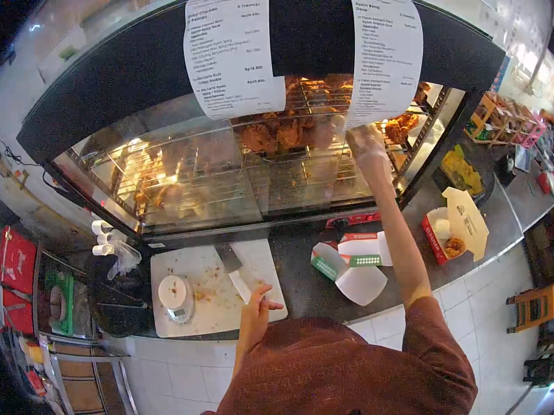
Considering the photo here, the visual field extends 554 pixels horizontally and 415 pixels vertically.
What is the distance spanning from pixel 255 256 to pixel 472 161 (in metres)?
1.029

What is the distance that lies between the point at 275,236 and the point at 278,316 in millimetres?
249

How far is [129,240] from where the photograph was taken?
58.0cm

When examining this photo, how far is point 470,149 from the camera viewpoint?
66.2 centimetres

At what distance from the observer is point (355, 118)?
228 mm

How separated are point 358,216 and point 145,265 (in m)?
0.696

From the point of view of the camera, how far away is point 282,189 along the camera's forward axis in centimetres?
61.4

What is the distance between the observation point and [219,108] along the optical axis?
7.54 inches

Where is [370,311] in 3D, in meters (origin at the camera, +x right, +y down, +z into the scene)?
(0.259, 0.298, 0.515)

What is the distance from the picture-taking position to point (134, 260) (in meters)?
0.575

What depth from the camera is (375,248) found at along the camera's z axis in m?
0.561

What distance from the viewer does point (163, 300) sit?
0.542 meters

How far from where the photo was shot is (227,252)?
0.650m

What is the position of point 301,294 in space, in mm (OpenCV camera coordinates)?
(68, 253, 583)

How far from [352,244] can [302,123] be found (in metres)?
0.359

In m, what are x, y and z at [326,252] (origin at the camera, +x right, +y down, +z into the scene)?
(0.144, 0.133, 0.610)

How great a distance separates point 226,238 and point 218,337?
1.030 ft
